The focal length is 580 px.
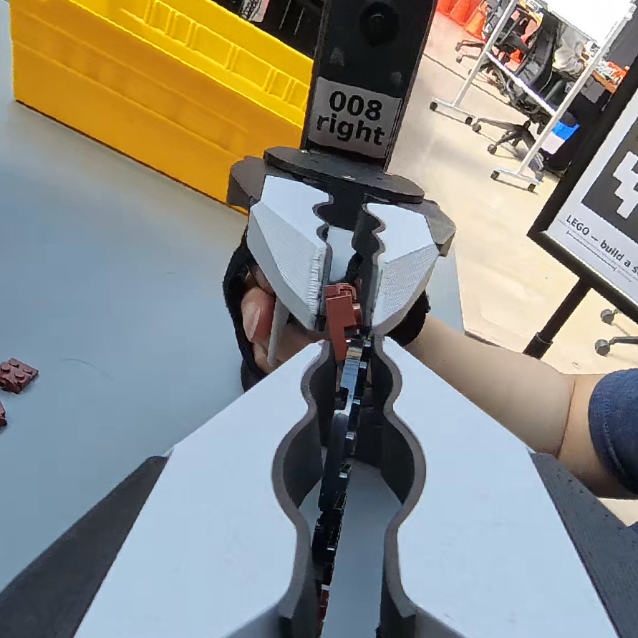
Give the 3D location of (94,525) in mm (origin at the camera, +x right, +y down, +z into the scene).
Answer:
(-32, 30, 82)

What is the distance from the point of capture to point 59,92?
0.541 m

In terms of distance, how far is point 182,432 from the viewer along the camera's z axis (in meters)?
0.350

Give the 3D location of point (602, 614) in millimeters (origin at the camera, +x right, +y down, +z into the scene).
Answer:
(34, 36, 63)

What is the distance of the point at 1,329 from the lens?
35.5 cm

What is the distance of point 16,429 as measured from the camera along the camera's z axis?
1.008ft

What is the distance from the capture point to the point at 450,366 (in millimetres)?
392

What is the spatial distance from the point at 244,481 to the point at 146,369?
30.5 cm

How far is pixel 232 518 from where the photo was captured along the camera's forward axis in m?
0.081

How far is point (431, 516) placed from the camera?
0.079 m

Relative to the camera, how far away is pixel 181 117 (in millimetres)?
535

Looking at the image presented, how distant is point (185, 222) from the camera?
52.6 cm

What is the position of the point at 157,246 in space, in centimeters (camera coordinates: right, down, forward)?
(-12.5, -5.2, 48.3)
